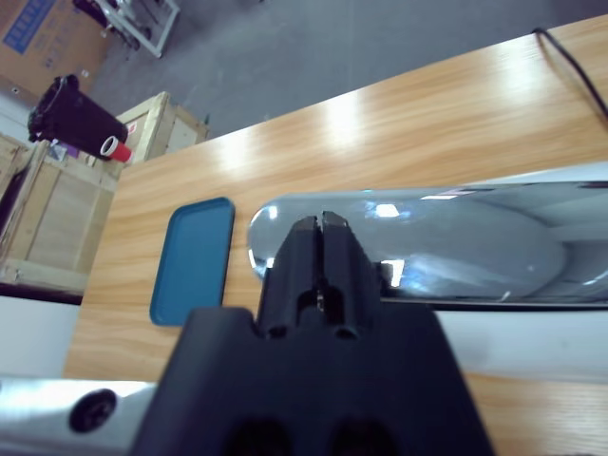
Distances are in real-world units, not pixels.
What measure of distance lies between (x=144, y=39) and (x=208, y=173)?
10.887 feet

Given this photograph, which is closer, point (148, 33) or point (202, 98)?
point (202, 98)

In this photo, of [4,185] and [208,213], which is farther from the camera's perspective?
[4,185]

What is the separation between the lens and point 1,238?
0.693 meters

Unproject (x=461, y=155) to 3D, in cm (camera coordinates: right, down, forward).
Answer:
(19.3, -11.1, 36.4)

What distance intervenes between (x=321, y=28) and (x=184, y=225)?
1861mm

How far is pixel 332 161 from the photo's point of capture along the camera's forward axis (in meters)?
0.458

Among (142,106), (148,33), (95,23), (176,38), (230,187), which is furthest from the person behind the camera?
(95,23)

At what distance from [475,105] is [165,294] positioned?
586 mm

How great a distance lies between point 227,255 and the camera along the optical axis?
49.1 cm

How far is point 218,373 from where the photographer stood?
0.155 feet

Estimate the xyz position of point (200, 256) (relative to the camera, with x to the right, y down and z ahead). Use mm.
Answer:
(-207, 29, 524)

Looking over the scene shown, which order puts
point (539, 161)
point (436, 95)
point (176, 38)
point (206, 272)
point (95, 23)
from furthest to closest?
point (95, 23) > point (176, 38) > point (206, 272) > point (436, 95) > point (539, 161)

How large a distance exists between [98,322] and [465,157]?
0.747 meters

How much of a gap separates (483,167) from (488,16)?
1.452 metres

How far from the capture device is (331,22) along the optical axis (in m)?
1.790

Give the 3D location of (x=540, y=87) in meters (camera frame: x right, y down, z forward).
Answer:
(0.283, -0.191, 0.343)

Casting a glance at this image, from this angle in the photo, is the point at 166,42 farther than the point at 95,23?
No

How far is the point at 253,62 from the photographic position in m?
2.059

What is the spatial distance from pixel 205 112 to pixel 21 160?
1552 mm

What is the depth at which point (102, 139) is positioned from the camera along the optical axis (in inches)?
44.42

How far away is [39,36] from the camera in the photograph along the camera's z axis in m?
3.036

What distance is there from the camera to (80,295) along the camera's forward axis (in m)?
0.828
